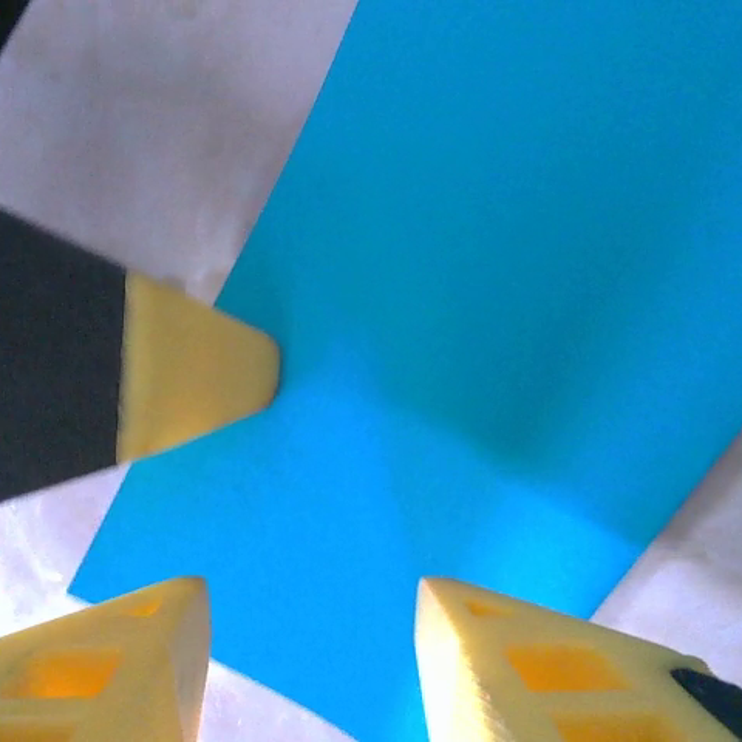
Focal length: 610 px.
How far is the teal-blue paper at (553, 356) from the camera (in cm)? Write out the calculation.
True size ≈ 10.2 cm
Edges: (264, 213), (727, 442)
Size in the image = √((727 - 264)² + (442 - 213)²) = 517 px
Depth = focal length × true size / size in the image = 610 × 10.2 / 517 = 12.0 cm
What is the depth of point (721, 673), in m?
0.10
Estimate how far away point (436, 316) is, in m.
0.12
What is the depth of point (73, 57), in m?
0.18
